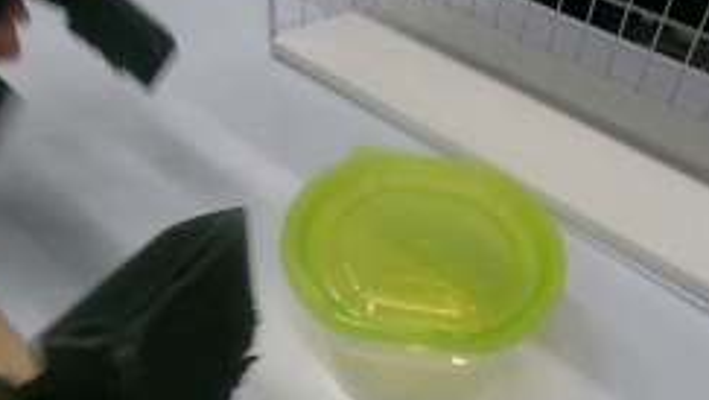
(1) is the spot at (354, 65) behind the tub @ (424, 249) depth-wise
Solution: yes
(2) Could you work out the distance between the tub @ (424, 249) and the spot at (205, 162), in centimetres? Just the number.
Solution: 16.5
(3) Let me know the depth of the spot at (348, 337). Give it in centimetres. Just the number.
Solution: 20.0
(4) Which is nearer in depth, the spot at (205, 162) or the spot at (74, 45)?
Solution: spot at (205, 162)
(5) Find the depth of the spot at (179, 42). Give it in centimetres. Just the number.
Solution: 47.6
